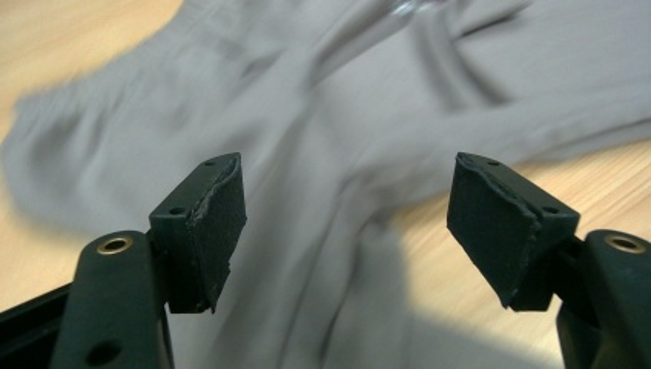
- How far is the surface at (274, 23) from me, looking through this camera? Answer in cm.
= 26.0
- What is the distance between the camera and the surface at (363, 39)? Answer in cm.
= 23.9
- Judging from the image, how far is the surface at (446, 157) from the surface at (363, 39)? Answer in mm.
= 112
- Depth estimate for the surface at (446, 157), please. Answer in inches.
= 7.2
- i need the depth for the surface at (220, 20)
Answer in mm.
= 270
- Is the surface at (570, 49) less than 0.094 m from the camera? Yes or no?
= no
